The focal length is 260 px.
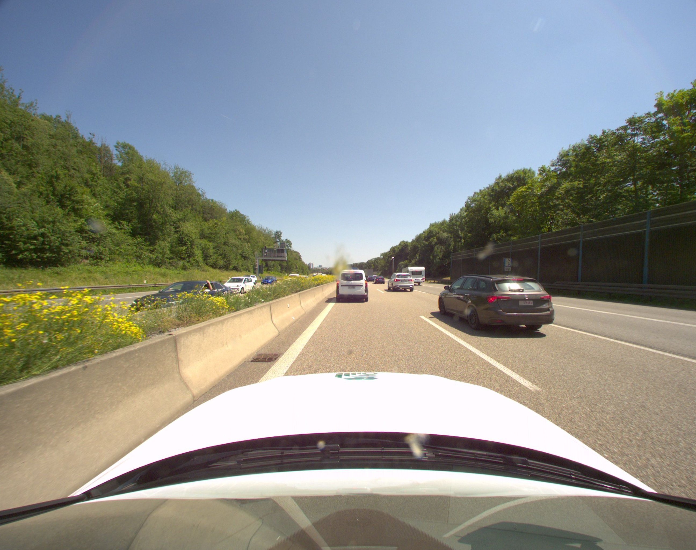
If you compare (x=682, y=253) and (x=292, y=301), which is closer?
(x=292, y=301)

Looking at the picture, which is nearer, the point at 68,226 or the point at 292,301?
the point at 292,301

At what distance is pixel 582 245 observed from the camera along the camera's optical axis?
1793 centimetres

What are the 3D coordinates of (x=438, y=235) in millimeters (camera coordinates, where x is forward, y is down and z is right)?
(74288, -10591, 24390)

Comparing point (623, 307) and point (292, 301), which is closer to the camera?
point (292, 301)

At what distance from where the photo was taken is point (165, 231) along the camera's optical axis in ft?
144

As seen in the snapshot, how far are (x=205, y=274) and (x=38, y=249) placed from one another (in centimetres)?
2560

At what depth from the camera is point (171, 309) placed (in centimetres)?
482

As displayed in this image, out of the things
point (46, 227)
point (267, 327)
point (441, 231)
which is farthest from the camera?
point (441, 231)

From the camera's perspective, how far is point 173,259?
45685mm

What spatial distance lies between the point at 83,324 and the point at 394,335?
5.46 metres

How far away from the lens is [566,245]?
19159 millimetres

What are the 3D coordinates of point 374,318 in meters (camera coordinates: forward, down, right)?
(8.97, 1.53, 0.73)

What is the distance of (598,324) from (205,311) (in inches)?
408

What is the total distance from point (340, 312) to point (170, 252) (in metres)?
46.1

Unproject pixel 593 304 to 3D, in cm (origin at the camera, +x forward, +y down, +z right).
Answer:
(1224, 146, 1130)

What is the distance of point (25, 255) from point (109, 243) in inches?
554

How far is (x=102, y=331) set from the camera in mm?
2367

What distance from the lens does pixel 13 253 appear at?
2210cm

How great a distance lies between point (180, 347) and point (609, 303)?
17612 mm

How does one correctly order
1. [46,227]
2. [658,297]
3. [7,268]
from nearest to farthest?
[658,297] < [7,268] < [46,227]

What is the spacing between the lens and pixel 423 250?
77.9 meters

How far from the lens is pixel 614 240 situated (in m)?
15.6
